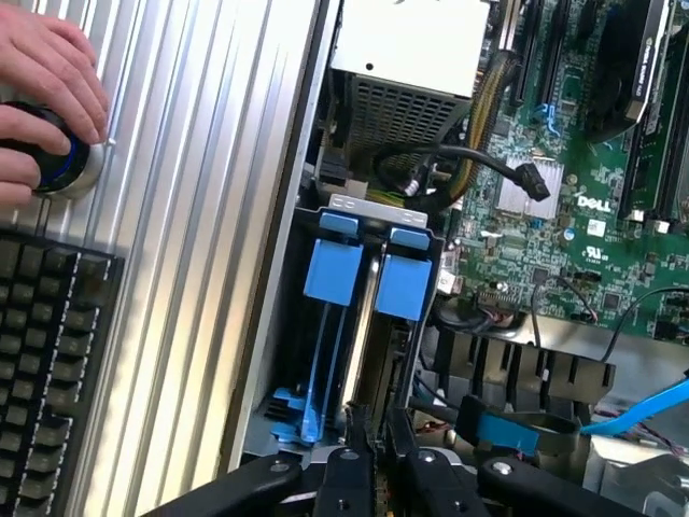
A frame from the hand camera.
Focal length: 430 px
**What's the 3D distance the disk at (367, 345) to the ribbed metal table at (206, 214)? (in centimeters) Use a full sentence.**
Measured point to point, the disk at (367, 345) and the ribbed metal table at (206, 214) are 21.4 cm apart.

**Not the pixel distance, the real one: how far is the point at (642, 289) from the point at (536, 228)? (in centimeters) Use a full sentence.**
The segment joining the point at (642, 289) and the point at (536, 228) has a length of 9.6 cm.

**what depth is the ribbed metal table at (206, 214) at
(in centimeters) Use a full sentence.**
Judging by eye, the ribbed metal table at (206, 214) is 35.0 cm from the camera.

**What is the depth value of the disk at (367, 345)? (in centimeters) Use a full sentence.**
In camera coordinates, the disk at (367, 345) has a depth of 19.4 cm.

